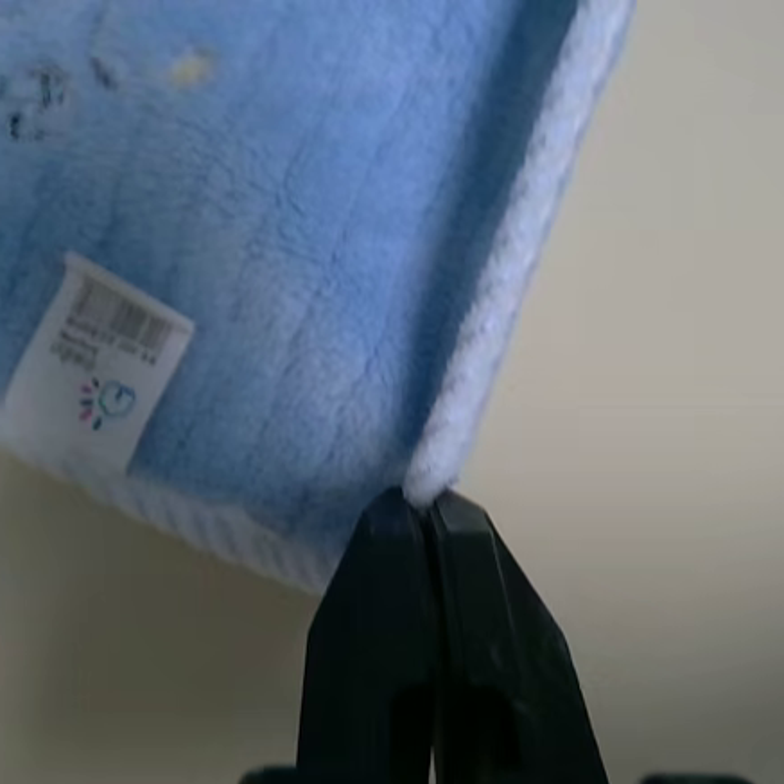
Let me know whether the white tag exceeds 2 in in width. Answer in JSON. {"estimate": false}
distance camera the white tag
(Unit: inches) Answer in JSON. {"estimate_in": 4.5}
